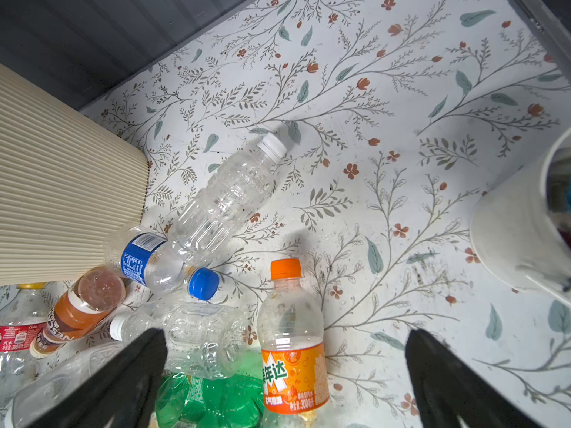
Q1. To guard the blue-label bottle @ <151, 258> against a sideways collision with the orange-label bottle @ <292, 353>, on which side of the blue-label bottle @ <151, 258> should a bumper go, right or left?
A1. right

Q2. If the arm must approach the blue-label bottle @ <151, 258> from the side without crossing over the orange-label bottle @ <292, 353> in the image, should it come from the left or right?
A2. left

